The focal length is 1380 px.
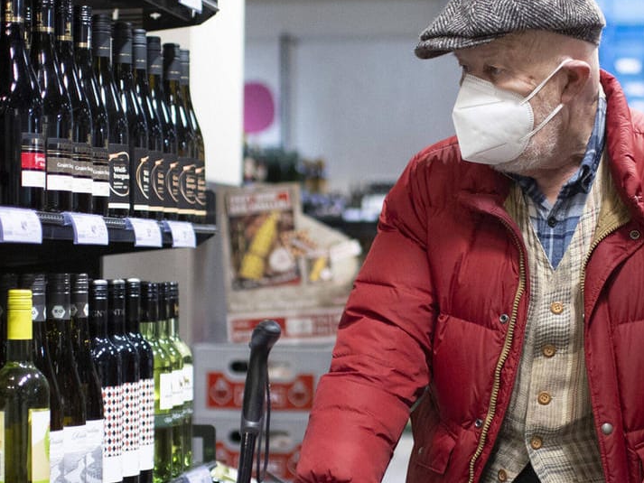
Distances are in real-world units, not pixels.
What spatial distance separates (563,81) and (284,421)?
10.4 ft

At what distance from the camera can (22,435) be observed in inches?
97.3

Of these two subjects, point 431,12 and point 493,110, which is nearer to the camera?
point 493,110

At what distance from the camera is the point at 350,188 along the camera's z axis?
1647 cm

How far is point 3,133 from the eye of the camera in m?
2.54

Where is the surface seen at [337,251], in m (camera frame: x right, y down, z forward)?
(0.06, 0.04, 5.60)

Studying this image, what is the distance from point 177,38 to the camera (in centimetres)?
480

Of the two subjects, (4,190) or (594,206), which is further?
(4,190)

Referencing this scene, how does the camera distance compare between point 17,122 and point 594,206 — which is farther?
point 17,122

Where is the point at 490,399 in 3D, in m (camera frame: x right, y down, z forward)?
(0.25, 0.23, 2.01)

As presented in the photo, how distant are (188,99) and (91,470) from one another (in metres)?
1.34

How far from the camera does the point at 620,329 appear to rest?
77.5 inches

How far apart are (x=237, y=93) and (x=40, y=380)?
10.2 feet

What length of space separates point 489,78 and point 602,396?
49 cm

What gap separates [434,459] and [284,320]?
3.57m

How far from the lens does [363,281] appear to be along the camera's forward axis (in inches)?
84.2

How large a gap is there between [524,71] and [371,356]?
47 centimetres

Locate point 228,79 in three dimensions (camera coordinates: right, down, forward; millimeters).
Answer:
(-361, -626, 5386)

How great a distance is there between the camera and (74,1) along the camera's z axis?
3.24 m

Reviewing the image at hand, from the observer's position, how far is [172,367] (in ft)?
10.6

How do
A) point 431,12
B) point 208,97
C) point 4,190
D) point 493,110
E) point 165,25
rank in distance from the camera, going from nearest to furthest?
point 493,110
point 4,190
point 165,25
point 208,97
point 431,12

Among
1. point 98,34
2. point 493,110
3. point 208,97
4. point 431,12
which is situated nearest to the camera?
point 493,110

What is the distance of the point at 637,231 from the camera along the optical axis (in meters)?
1.99
